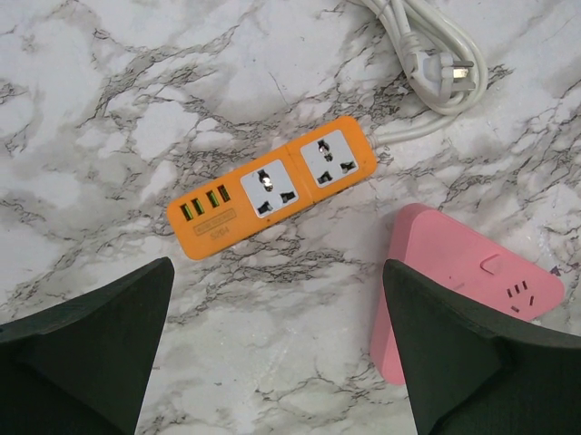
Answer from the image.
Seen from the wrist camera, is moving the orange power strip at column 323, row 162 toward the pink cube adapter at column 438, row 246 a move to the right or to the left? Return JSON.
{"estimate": "right"}
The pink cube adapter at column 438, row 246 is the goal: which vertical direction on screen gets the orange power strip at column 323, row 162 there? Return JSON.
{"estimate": "down"}
